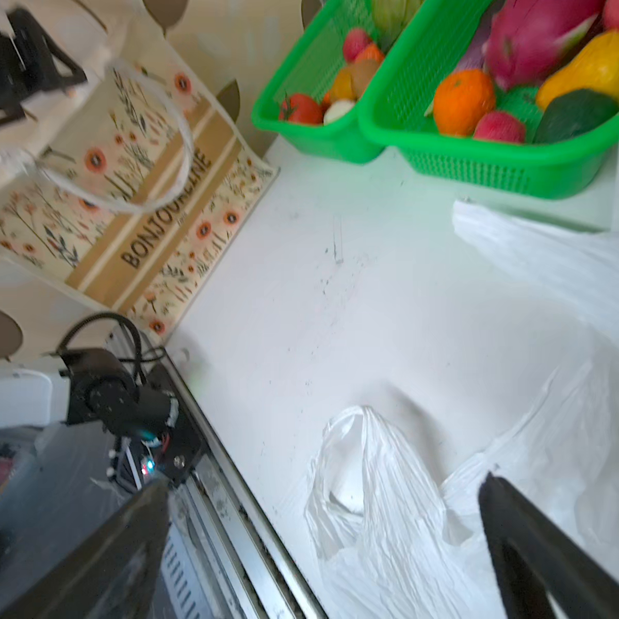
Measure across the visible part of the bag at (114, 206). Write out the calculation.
True size ≈ 33.9 cm
Edge pixels: (53, 283), (207, 91)
Size in pixels = √((207 - 53)² + (283 - 91)²) = 246 px
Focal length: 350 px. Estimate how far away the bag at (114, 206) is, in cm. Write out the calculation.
Distance = focal length · true size / size in pixels = 350 · 33.9 / 246 = 48.2 cm
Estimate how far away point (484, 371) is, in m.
0.30
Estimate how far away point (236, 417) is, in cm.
43.4
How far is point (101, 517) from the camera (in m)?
0.48
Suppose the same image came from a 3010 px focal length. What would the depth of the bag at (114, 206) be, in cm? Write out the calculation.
Distance = focal length · true size / size in pixels = 3010 · 33.9 / 246 = 414.8 cm
